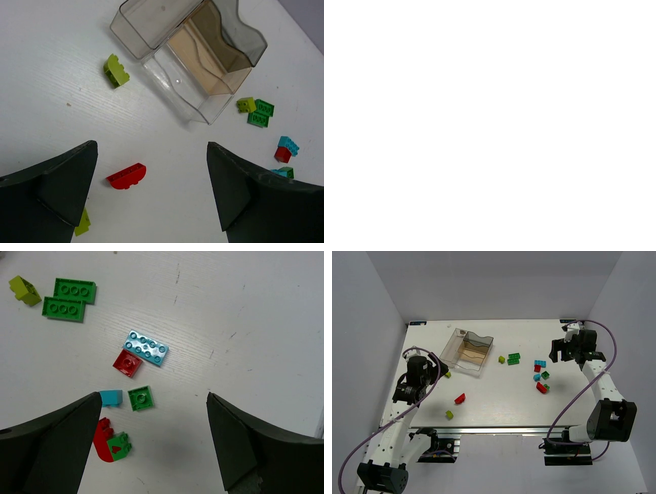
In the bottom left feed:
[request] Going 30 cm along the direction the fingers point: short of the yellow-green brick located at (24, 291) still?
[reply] no
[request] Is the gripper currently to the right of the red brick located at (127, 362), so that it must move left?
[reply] yes
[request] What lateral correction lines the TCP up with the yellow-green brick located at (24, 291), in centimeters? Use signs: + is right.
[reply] -20.4
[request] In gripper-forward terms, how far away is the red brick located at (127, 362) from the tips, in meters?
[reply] 0.125
